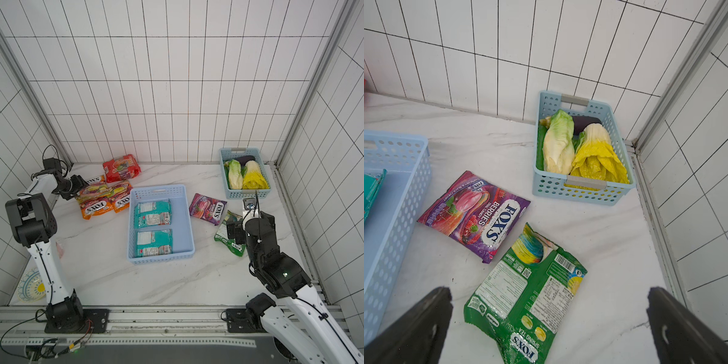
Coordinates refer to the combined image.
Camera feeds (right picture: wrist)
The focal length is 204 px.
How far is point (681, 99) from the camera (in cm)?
52.0
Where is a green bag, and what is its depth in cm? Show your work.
Location: (524, 296)
Edges: (488, 274), (560, 323)
Size in pixels = √((560 - 488)² + (323 - 274)²) = 87 px
Actual size ≈ 12.9 cm
Distance = focal length × actual size / size in pixels = 204 × 12.9 / 87 = 30.2 cm
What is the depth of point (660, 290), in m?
0.089
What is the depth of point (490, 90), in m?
0.575
